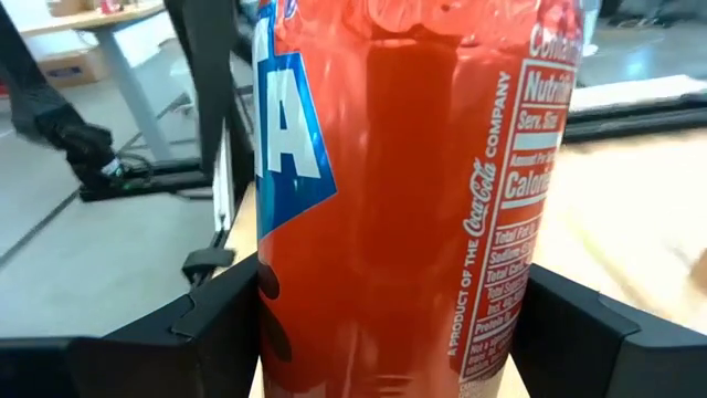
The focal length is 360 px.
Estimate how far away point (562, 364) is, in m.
0.073
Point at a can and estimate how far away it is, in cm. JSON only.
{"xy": [413, 88], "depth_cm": 5.7}
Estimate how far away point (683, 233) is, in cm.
36.1
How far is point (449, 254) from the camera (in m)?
0.065
